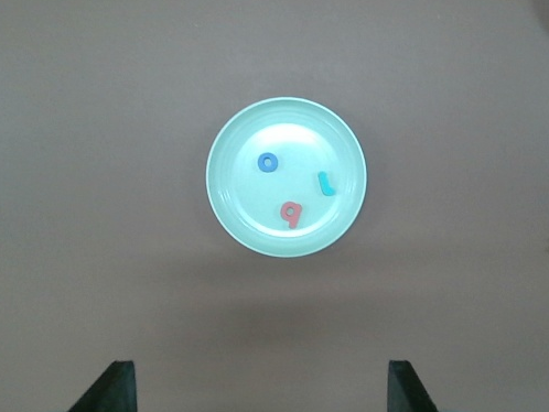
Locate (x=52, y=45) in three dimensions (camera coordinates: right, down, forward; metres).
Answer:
(-0.278, -0.201, 0.543)

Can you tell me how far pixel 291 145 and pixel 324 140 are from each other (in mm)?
42

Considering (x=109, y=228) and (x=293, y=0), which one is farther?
(x=109, y=228)

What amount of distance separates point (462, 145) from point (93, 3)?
0.499 m

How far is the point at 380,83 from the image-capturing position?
537mm

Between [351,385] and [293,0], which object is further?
[351,385]

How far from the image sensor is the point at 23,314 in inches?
22.95

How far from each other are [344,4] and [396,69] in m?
0.103

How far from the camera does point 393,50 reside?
0.532m

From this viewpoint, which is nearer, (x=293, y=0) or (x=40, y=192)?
(x=293, y=0)

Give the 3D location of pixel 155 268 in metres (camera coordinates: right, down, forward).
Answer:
(-0.157, 0.083, 0.571)

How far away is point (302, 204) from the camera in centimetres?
55.1

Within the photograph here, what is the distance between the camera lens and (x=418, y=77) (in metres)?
0.535

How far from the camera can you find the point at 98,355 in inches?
23.08

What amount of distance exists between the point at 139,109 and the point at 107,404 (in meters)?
0.474

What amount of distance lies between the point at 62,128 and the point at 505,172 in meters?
0.575

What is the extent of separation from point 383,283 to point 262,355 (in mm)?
189

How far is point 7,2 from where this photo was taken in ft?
1.769

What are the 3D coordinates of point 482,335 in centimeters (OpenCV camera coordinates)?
(28.4, 17.7, 56.9)

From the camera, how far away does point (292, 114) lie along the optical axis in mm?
535

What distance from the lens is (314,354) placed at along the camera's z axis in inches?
22.73
